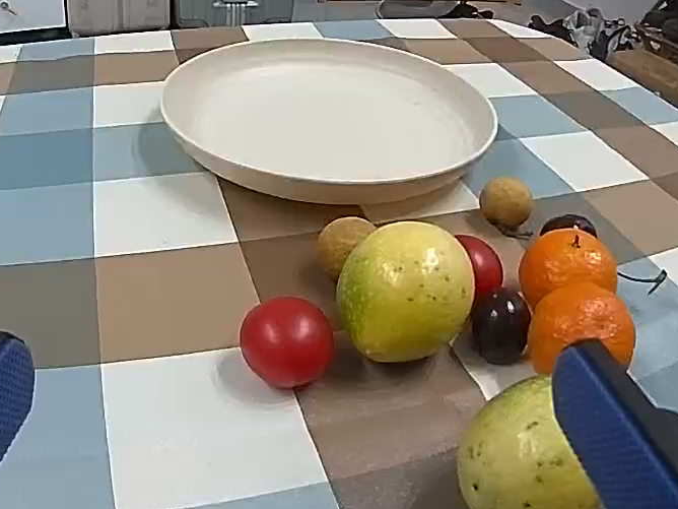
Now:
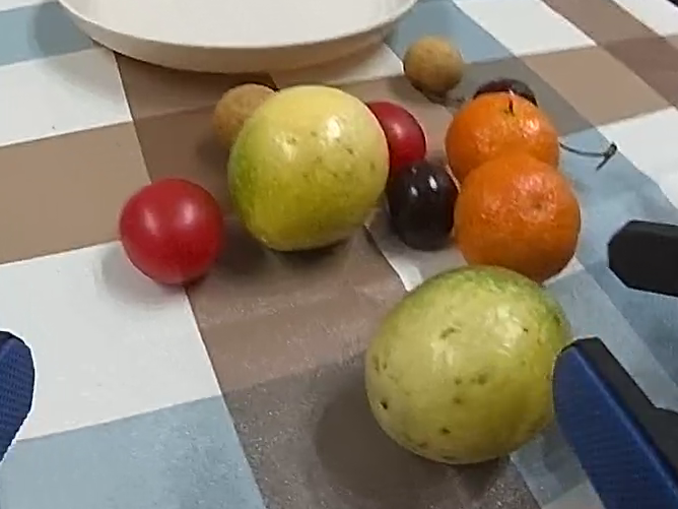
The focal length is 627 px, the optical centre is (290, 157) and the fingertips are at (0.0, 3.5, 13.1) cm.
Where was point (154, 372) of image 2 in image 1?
[268, 461]
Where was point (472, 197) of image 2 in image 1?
[544, 319]
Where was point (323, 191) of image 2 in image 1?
[425, 313]
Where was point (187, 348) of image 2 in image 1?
[297, 442]
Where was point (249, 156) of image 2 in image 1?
[359, 282]
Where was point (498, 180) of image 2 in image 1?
[567, 304]
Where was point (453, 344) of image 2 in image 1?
[536, 435]
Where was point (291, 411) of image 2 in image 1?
[389, 497]
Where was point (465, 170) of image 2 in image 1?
[537, 296]
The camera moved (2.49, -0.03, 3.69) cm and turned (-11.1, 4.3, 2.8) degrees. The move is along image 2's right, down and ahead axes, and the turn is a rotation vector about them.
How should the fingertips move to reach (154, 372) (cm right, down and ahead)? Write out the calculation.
In image 1: (268, 461)
Lens distortion: too large to triangulate
Estimated depth ≈ 19.9 cm
Right of the camera ≈ -4.6 cm
Down from the camera ≈ 7.2 cm
Offset = (right, down, depth) - fingertips = (-4.6, 7.2, 19.9) - (0.0, 3.5, 13.1) = (-4.6, 3.7, 6.8) cm
If I closed now, would that point be between the fingertips? no
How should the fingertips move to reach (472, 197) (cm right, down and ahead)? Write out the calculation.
In image 1: (544, 319)
Lens distortion: too large to triangulate
Estimated depth ≈ 20.5 cm
Right of the camera = (x - centre x) * depth / focal length = (472 - 290) * 20.5 / 627 = 6.0 cm
Down from the camera = (y - centre y) * depth / focal length = (197 - 157) * 20.5 / 627 = 1.3 cm
Offset = (right, down, depth) - fingertips = (6.0, 1.3, 20.5) - (0.0, 3.5, 13.1) = (6.0, -2.2, 7.4) cm
If I closed now, would that point be between the fingertips? no
